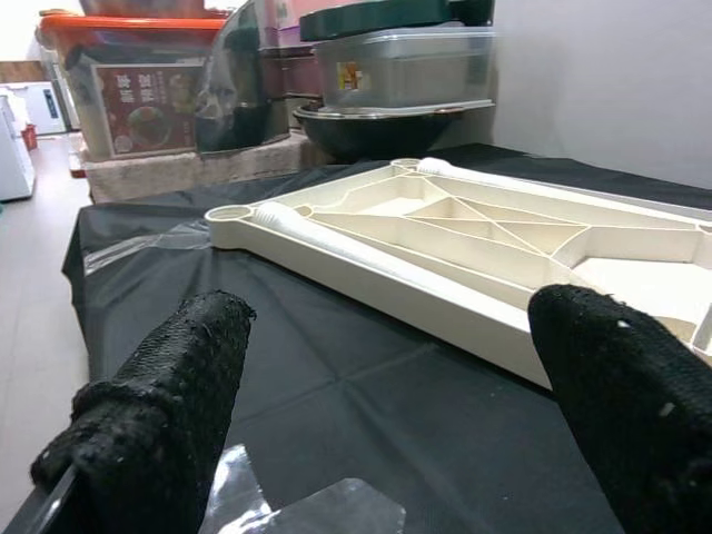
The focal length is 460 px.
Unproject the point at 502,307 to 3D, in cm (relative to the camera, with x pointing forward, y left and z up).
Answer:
(30.2, -9.5, -2.5)

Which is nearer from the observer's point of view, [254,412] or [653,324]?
[653,324]

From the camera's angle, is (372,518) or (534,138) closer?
(372,518)

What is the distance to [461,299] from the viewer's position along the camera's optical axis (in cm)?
31.4

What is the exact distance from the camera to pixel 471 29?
2.714 feet

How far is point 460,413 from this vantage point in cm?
26.2

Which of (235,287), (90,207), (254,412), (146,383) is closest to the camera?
(146,383)

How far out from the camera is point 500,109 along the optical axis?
0.925 meters

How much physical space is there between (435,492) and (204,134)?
958 mm

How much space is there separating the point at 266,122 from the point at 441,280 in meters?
0.889

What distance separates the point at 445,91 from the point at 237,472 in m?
0.809

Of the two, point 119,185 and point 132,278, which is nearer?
point 132,278

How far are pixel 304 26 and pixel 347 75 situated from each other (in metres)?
0.127

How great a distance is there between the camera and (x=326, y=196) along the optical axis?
0.566 meters

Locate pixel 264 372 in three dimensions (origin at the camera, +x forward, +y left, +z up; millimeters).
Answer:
(301, 64, -67)

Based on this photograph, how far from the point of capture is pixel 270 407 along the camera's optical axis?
269 millimetres

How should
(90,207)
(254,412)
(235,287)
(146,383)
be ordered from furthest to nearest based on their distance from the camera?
(90,207)
(235,287)
(254,412)
(146,383)

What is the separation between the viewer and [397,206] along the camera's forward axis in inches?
23.41

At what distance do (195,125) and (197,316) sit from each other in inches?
39.95

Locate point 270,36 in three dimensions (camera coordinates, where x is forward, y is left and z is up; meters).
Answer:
(1.047, 0.210, 0.548)

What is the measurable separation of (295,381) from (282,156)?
2.859ft

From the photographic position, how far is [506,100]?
2.978 ft

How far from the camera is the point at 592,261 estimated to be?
16.53 inches
